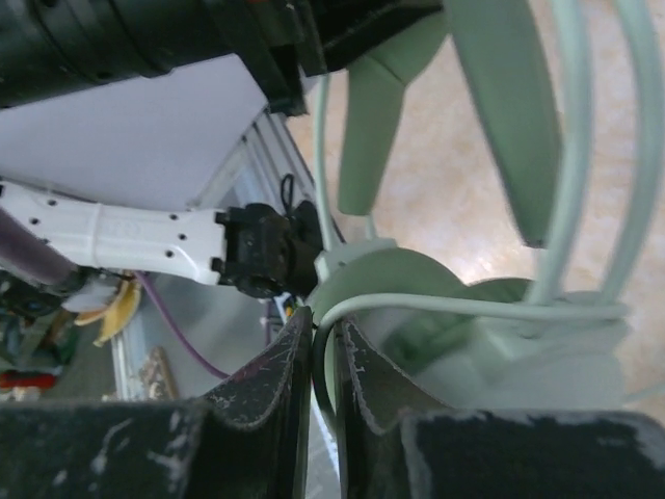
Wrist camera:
[request] Identify the one closer to the camera: the spot at pixel (292,382) or the spot at pixel (504,127).
[reply] Between the spot at pixel (292,382) and the spot at pixel (504,127), the lens is nearest to the spot at pixel (292,382).
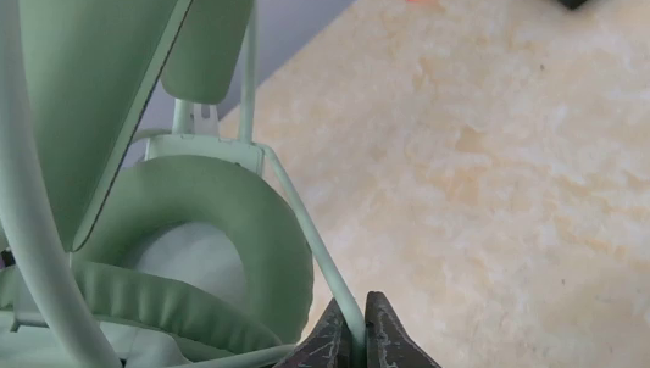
[request] Identify the one closer to the camera: the spot at pixel (292,107) or the spot at pixel (373,245).
[reply] Between the spot at pixel (292,107) and the spot at pixel (373,245), the lens is nearest to the spot at pixel (373,245).
